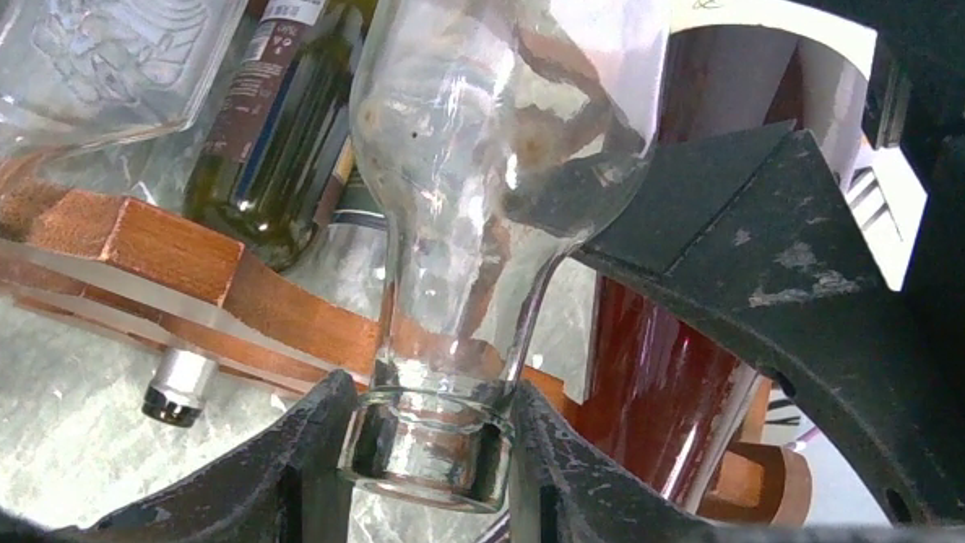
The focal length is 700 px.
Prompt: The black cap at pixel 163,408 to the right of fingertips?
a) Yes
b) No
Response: b) No

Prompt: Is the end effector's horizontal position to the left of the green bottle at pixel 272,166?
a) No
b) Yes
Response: a) No

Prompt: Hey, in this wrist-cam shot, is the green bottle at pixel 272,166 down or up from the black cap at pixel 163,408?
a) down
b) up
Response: b) up

